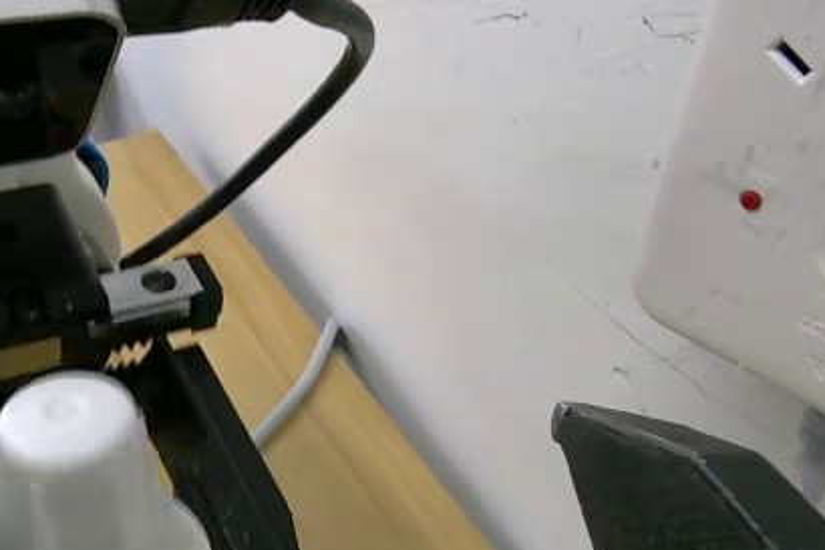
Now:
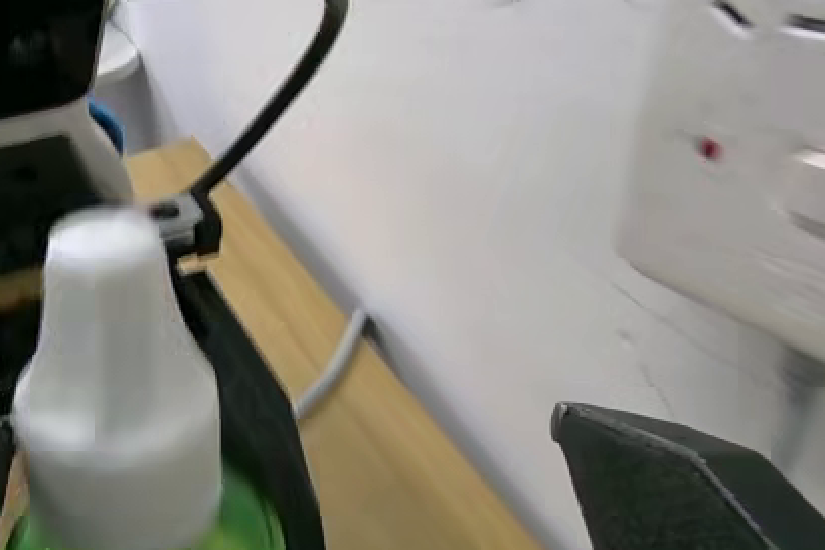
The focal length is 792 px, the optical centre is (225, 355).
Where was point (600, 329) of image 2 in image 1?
[594, 362]
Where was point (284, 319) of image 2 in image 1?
[256, 329]
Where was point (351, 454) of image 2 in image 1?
[325, 476]
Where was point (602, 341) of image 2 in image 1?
[595, 375]
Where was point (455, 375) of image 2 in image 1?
[432, 394]
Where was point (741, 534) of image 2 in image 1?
on the gripper
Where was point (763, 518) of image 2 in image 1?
on the gripper
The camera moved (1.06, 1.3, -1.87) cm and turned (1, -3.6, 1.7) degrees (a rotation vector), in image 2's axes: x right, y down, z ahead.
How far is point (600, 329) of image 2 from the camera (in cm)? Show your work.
Same point in image 1: (594, 362)
Lens distortion: small
Without the rotation = (594, 362) rotated by (-1, 3.6, -1.7) degrees = (657, 364)
Parallax in x = 657 - 600 = 57 px
Pixels from centre = 657 - 225 = 432 px
Depth = (focal length * move right - pixels from centre * move ahead) / parallax = (792 * 1.06 - 432 * (-1.87)) / 57 = (839.52 - (-807.84)) / 57 = 1647.36 / 57 = 28.9 cm
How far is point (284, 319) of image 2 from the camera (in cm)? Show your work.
Same point in image 1: (256, 329)
Lens distortion: small
Without the rotation = (256, 329) rotated by (-1, 3.6, -1.7) degrees = (305, 341)
Parallax in y = 341 - 319 = 22 px
Pixels from centre = 341 - 355 = -14 px
Depth = (focal length * move down - pixels from centre * move ahead) / parallax = (792 * 1.3 - (-14) * (-1.87)) / 22 = (1029.6 - 26.18) / 22 = 1003.42 / 22 = 45.6 cm
